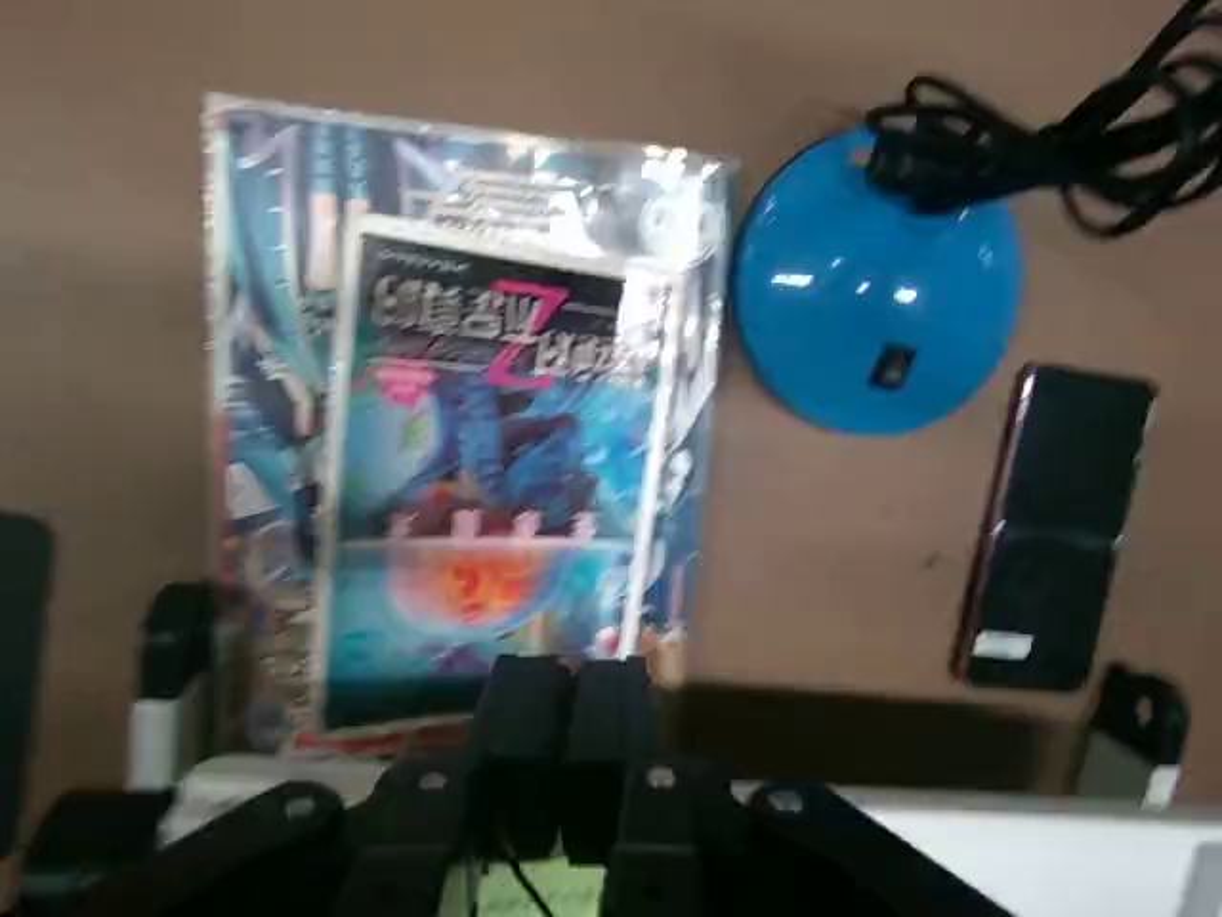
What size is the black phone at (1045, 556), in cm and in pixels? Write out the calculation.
Real size ~ 16.6 cm
Endpoints: (1014, 687), (1090, 373)
Apparent size = sqrt((1090 - 1014)**2 + (687 - 373)**2) = 323 px
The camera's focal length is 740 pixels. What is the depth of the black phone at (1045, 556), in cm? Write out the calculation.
Distance from the camera = focal length * real size / apparent size = 740 * 16.6 / 323 = 38.0 cm
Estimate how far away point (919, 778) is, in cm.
39.5
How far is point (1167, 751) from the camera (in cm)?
36.8
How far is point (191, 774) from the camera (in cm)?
22.1
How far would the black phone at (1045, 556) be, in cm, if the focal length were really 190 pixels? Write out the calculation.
Distance from the camera = focal length * real size / apparent size = 190 * 16.6 / 323 = 9.8 cm
